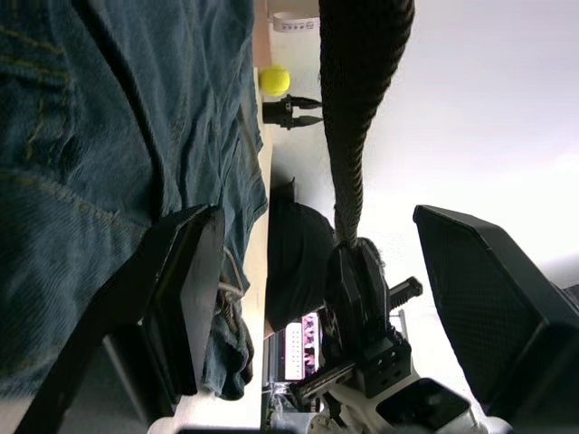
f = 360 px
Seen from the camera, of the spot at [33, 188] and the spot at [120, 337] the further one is the spot at [33, 188].
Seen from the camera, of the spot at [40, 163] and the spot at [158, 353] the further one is the spot at [40, 163].
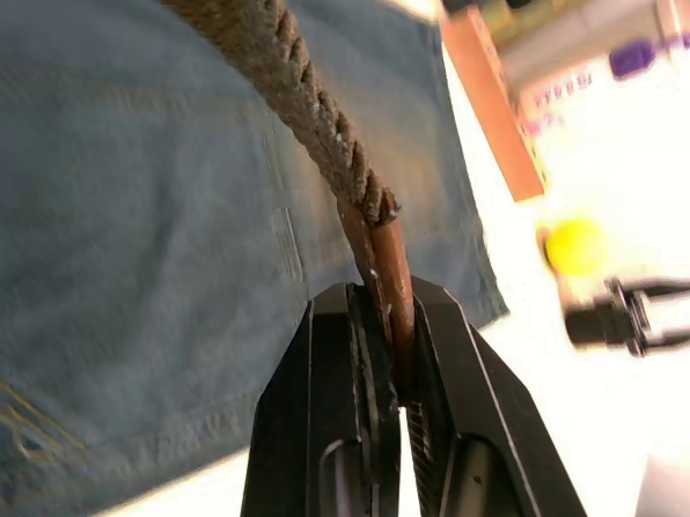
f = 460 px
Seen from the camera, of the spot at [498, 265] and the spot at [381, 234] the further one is the spot at [498, 265].
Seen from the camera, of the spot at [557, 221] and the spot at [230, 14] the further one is the spot at [557, 221].
